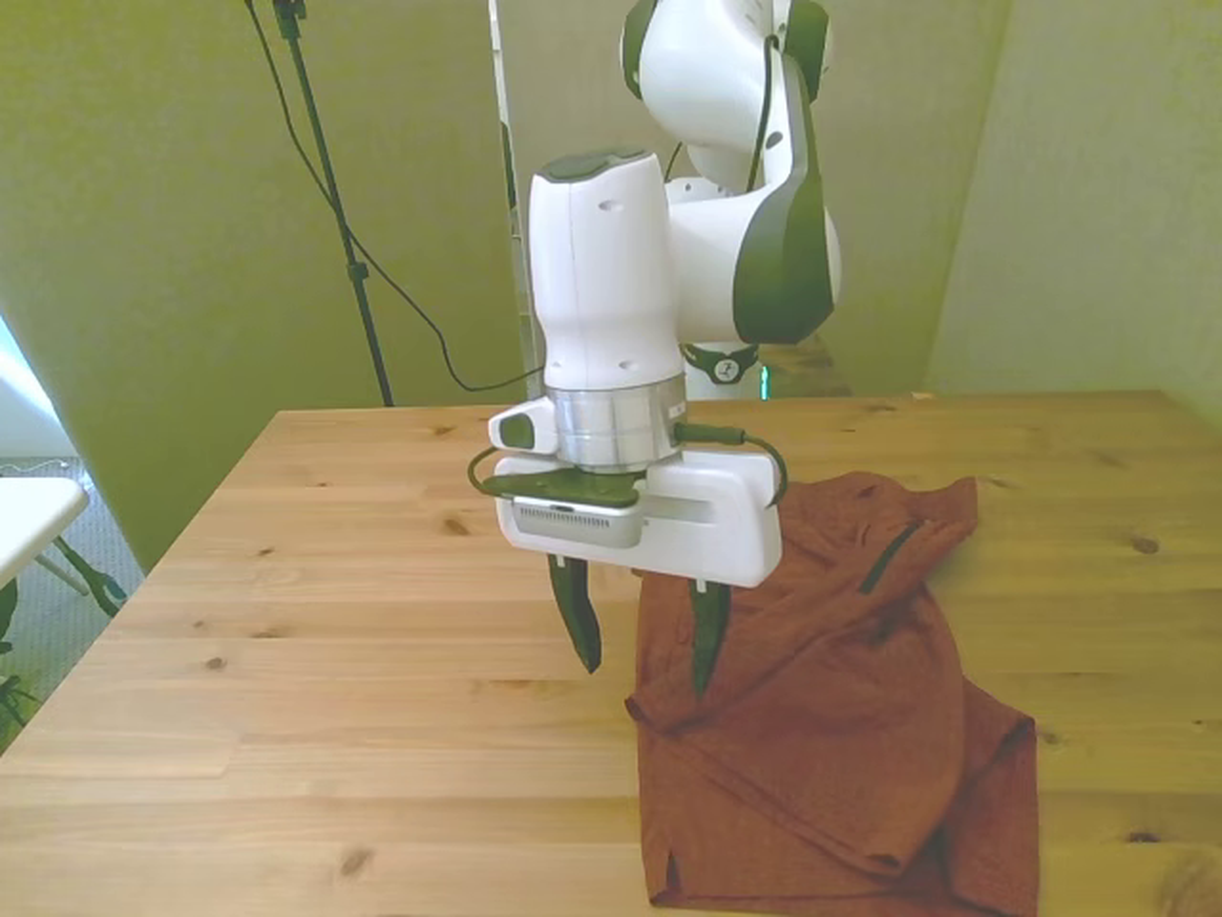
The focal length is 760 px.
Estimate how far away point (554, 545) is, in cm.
52.3
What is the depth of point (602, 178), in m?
0.41
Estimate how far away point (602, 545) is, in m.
0.50
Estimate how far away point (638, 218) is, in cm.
41.3
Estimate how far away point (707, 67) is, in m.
0.57
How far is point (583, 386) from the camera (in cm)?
45.1
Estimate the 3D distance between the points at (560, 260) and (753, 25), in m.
0.32
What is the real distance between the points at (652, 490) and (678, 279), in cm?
13.5
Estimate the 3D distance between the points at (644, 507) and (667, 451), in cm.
4.0
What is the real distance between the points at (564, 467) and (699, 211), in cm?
18.7
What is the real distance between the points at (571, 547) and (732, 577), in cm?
11.8
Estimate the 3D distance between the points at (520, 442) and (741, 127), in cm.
30.8
